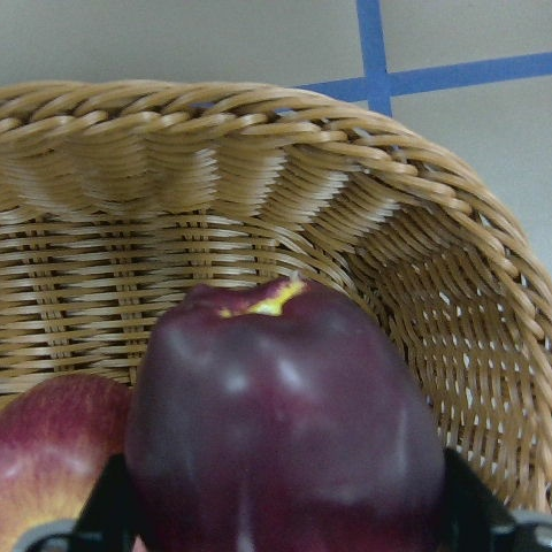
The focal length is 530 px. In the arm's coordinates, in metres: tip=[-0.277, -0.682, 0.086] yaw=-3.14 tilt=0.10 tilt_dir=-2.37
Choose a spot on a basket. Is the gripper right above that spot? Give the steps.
Basket: at (47, 213)
Where the gripper would land: (279, 468)
Gap right in the image ≈ -0.083 m
Gap up in the image ≈ 0.082 m
Image right, in the arm's axes = (cos(yaw), sin(yaw)) = (cos(-3.14), sin(-3.14)) = (-1.000, -0.002)
Image up, in the arm's axes = (-sin(yaw), cos(yaw)) = (0.002, -1.000)
Move = gap right × image right + gap up × image up = -0.083 × (-1.000, -0.002) + 0.082 × (0.002, -1.000) = (0.083, -0.082) m
Goal = tip + move = (-0.277, -0.682) + (0.083, -0.082) = (-0.194, -0.764) m
Distance to move = √(0.083² + (-0.082)²) = 0.117 m
Lined up (within 0.02 m)? 0.117 ≥ 0.02, so no
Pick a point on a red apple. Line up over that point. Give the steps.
Red apple: at (24, 476)
Where the gripper would land: (279, 468)
Gap right in the image ≈ -0.076 m
Gap up in the image ≈ -0.001 m
Image right, in the arm's axes = (cos(yaw), sin(yaw)) = (cos(-3.14), sin(-3.14)) = (-1.000, -0.002)
Image up, in the arm's axes = (-sin(yaw), cos(yaw)) = (0.002, -1.000)
Move = gap right × image right + gap up × image up = -0.076 × (-1.000, -0.002) + (-0.001) × (0.002, -1.000) = (0.076, 0.001) m
Goal = tip + move = (-0.277, -0.682) + (0.076, 0.001) = (-0.201, -0.681) m
Distance to move = √(0.076² + 0.001²) = 0.076 m
Lined up before moving (within 0.02 m)? 0.076 ≥ 0.02, so no
